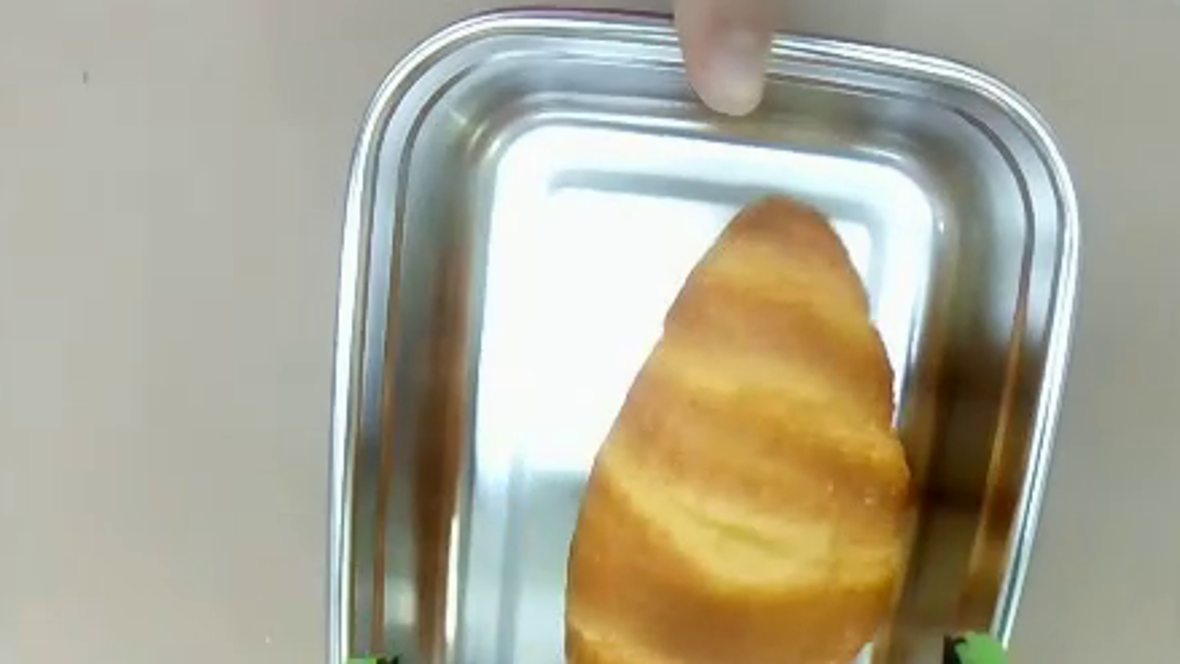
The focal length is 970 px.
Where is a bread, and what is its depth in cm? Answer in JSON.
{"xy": [743, 506], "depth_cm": 17.6}
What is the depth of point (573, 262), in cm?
21.3
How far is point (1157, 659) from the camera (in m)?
0.226
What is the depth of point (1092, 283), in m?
0.209
